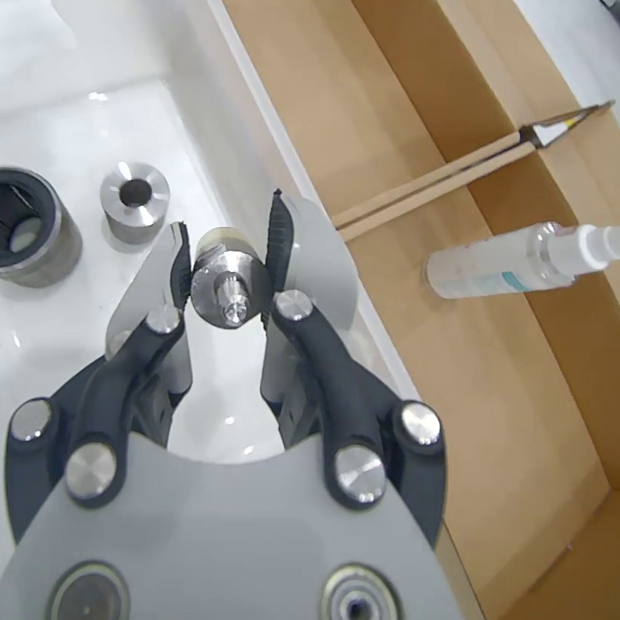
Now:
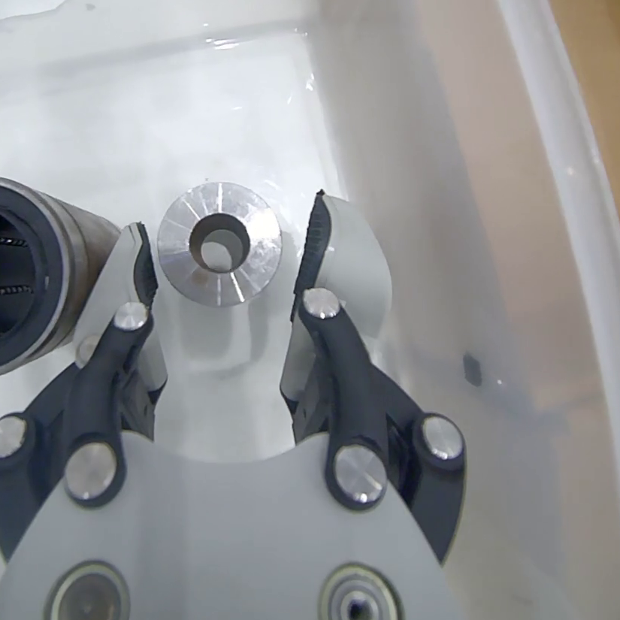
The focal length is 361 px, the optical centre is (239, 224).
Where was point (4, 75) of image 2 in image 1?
out of view
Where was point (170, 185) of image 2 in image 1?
[92, 182]
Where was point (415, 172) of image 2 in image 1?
[232, 144]
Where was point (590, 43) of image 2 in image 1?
[332, 71]
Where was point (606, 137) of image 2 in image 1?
[349, 121]
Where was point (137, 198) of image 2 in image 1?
[71, 193]
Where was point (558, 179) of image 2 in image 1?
[268, 126]
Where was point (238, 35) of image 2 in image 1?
[122, 86]
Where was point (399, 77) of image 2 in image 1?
[214, 99]
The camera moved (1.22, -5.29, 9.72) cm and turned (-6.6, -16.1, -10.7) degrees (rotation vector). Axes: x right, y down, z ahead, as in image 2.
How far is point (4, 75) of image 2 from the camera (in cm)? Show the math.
In image 1: out of view, so can't triangulate
Depth ≈ 16.4 cm
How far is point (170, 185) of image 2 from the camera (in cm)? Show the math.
In image 1: (92, 182)
Lens distortion: small
Without the rotation = (92, 182) rotated by (6.6, 16.1, 10.7) degrees = (212, 127)
Parallax in y = 127 − 185 = -58 px
Pixels from centre = 127 − 224 = -97 px
Depth = (focal length × move down − pixels from centre × move ahead) ÷ parallax = (361 × (-5.29) − (-97) × 9.72) ÷ (-58) = (-1909.69 − (-942.84)) ÷ (-58) = -966.85 ÷ (-58) = 16.7 cm
